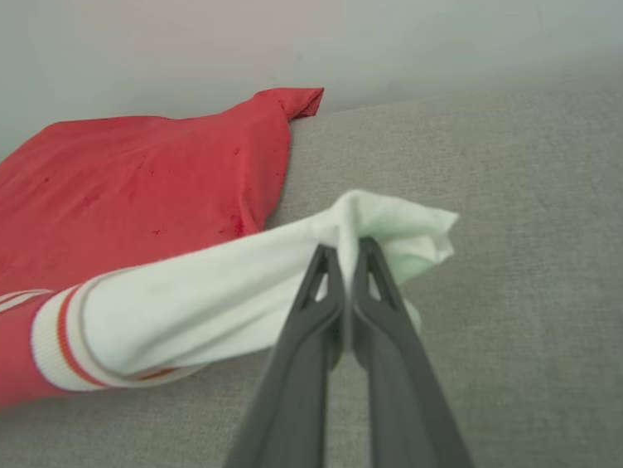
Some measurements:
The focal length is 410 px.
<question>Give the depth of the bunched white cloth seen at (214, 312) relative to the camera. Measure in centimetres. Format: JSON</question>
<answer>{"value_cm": 13.9}</answer>
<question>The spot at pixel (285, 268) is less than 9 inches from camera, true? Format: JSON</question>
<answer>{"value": true}</answer>
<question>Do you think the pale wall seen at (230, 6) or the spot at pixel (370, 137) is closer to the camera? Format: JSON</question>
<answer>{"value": "spot at pixel (370, 137)"}</answer>
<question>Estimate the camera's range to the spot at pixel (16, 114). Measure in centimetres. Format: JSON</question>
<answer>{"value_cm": 50.5}</answer>
